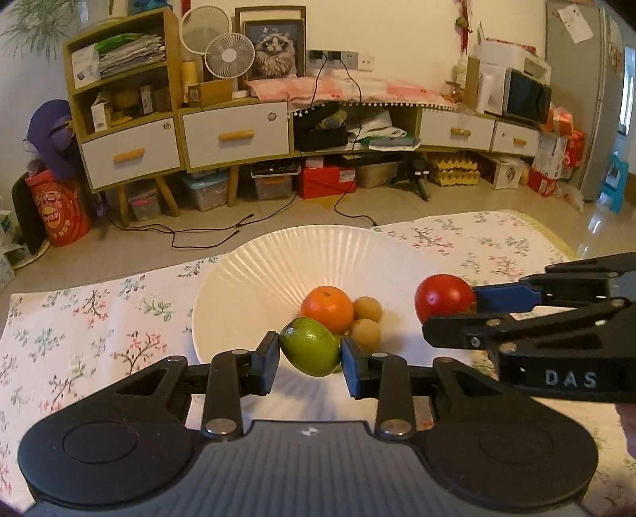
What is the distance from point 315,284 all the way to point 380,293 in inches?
2.30

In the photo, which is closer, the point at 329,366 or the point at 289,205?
the point at 329,366

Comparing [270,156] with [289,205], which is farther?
[289,205]

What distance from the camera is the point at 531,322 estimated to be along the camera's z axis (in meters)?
0.091

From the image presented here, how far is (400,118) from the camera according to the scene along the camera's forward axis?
1.078 metres

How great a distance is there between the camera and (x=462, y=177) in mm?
1265

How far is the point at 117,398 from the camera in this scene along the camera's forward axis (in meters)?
0.062

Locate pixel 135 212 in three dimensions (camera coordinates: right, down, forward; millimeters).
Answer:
(-674, -231, 993)

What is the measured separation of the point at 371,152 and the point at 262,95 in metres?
0.477

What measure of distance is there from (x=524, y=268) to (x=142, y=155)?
106.7 centimetres

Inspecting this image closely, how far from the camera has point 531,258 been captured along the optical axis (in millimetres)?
314

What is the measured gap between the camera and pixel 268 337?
13.4cm

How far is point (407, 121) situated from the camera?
1.064m

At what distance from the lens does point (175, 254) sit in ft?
2.860

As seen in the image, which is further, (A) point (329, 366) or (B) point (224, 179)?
(B) point (224, 179)

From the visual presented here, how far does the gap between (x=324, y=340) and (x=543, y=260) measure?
13.98 inches

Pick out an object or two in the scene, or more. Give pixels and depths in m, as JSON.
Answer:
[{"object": "green tomato", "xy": [310, 352], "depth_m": 0.138}, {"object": "white ribbed plate", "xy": [254, 278], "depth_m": 0.250}, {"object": "flowered tablecloth", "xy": [88, 318], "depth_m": 0.243}]

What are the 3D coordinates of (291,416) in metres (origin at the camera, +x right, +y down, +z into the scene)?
(-0.010, 0.079, 0.151)
